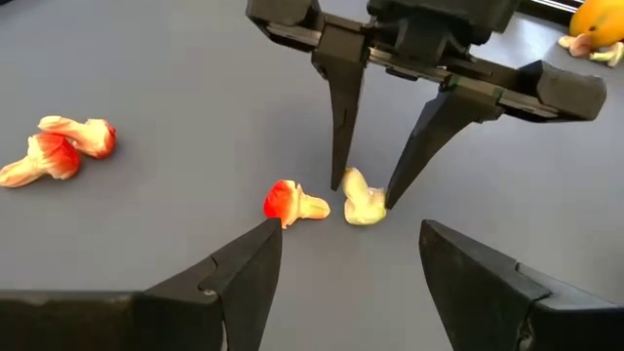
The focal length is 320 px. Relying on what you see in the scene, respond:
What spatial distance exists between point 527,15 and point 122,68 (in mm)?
542

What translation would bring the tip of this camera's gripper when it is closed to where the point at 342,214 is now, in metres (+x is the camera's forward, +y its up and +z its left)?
(0.097, -0.005, -0.008)

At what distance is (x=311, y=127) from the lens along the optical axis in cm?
24.9

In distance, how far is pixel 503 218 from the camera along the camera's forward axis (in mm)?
228

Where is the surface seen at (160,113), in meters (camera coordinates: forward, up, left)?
(0.229, 0.048, 0.113)

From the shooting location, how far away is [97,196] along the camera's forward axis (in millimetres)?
184

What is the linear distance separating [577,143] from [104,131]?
0.40 metres

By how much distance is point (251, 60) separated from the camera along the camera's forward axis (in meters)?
0.29

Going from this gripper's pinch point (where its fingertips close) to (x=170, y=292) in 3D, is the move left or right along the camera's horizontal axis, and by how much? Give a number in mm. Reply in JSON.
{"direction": "left", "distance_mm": 38}

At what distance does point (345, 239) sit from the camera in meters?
0.20

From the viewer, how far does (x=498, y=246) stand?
21.4 cm

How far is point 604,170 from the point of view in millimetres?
283

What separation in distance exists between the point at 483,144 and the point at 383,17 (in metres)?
0.17

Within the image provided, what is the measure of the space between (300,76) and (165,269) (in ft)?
0.64

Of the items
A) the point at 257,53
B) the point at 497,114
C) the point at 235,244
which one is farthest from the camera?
the point at 257,53

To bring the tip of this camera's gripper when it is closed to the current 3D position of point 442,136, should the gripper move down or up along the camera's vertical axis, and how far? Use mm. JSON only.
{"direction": "up", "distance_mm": 43}

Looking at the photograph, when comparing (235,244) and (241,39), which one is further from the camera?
(241,39)

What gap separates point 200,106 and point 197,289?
0.20 m

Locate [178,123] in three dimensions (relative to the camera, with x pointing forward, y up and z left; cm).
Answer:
(22.8, 4.0, 9.8)

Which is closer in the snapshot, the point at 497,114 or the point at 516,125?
the point at 497,114

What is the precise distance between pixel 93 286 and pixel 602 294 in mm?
304

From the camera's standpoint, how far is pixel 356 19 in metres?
0.37

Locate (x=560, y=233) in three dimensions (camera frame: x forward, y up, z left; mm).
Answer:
(230, -40, -181)

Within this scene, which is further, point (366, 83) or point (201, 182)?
point (366, 83)

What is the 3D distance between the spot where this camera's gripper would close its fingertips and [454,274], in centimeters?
4.0

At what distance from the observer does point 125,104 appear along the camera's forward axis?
22.9cm

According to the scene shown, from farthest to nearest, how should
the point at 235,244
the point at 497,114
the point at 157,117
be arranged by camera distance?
the point at 157,117
the point at 497,114
the point at 235,244
